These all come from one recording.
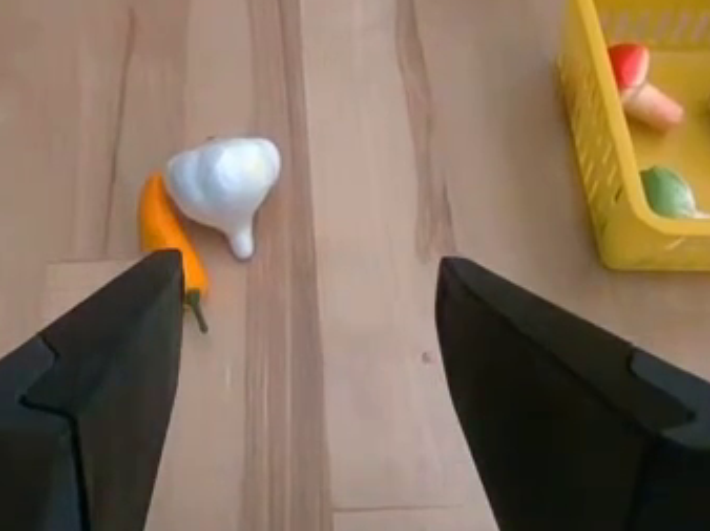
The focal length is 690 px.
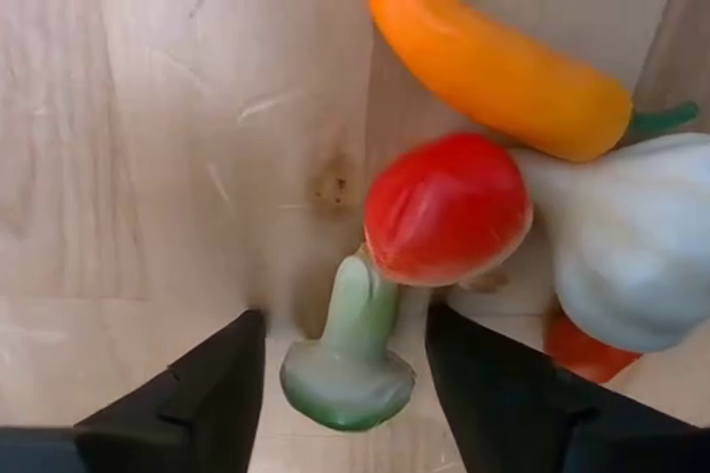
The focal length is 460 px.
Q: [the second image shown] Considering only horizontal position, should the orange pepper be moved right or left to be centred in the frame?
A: left
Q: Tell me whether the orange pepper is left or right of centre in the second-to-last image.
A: left
